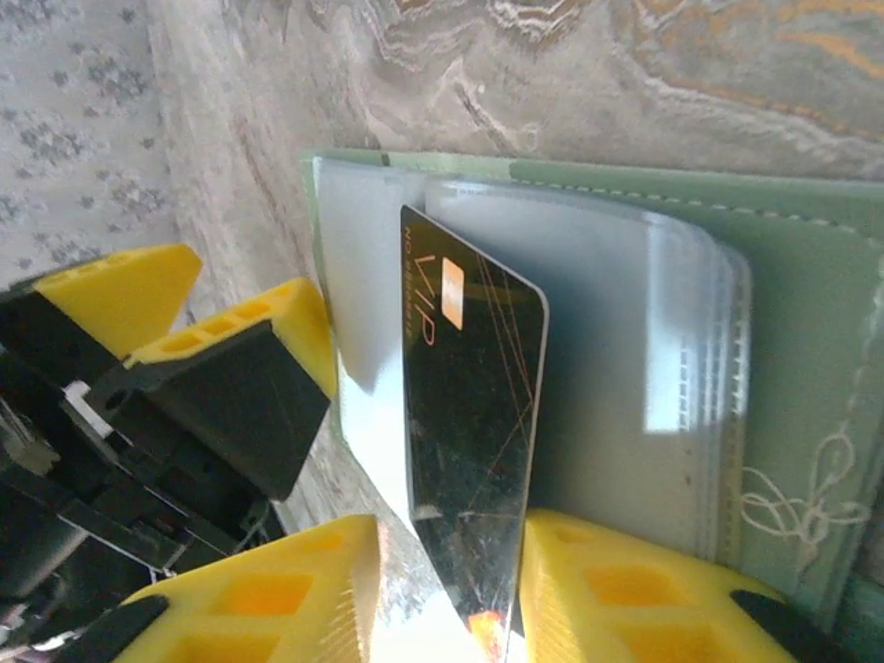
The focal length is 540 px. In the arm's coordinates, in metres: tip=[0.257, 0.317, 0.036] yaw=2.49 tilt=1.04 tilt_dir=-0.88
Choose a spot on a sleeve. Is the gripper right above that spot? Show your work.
Sleeve: pixel (609, 318)
Where the gripper would land: (492, 520)
Error right in the picture ≈ 0.018 m
Error up in the picture ≈ 0.039 m
Picture right, in the arm's axes = (cos(yaw), sin(yaw)) = (cos(2.49), sin(2.49)) = (-0.795, 0.606)
Picture up, in the arm's axes = (-sin(yaw), cos(yaw)) = (-0.606, -0.795)
Move = error right × picture right + error up × picture up = 0.018 × (-0.795, 0.606) + 0.039 × (-0.606, -0.795) = (-0.038, -0.020) m
Target = tip + move = (0.257, 0.317) + (-0.038, -0.020) = (0.219, 0.297) m
Distance to move = √((-0.038)² + (-0.020)²) = 0.043 m
Lined up (within 0.02 m)? 0.043 ≥ 0.02, so no
